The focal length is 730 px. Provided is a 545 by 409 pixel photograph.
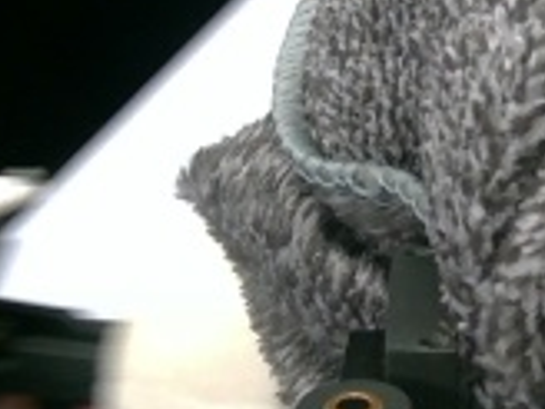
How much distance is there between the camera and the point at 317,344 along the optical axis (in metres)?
0.110

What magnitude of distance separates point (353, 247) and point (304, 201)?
0.034ft

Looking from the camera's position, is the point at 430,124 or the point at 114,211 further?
the point at 114,211

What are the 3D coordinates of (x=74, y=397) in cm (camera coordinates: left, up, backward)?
(7.2, -7.3, -28.9)

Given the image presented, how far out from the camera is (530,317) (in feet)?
0.211

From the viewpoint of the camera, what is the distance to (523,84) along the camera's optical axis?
2.61 inches

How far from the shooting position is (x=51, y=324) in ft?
0.973

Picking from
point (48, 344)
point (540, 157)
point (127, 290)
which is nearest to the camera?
point (540, 157)

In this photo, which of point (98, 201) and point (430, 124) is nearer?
point (430, 124)

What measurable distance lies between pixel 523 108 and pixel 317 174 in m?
0.037

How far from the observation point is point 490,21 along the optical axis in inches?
2.78

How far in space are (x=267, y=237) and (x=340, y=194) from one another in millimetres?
20

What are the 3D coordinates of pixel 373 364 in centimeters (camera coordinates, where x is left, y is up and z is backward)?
(-1.2, -1.9, -8.4)

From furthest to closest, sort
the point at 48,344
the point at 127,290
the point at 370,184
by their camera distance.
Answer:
the point at 127,290 → the point at 48,344 → the point at 370,184

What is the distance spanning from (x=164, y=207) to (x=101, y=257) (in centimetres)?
5.0

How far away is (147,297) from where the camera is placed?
0.434 meters

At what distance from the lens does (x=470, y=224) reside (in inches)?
2.76

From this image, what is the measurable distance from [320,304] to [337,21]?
0.039 metres

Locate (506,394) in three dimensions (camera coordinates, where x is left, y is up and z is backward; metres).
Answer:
(-0.023, -0.018, -0.067)

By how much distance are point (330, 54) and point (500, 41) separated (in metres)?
0.032

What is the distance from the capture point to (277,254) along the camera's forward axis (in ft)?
0.366

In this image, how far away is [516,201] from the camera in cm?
6.7

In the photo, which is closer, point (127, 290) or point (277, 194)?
point (277, 194)
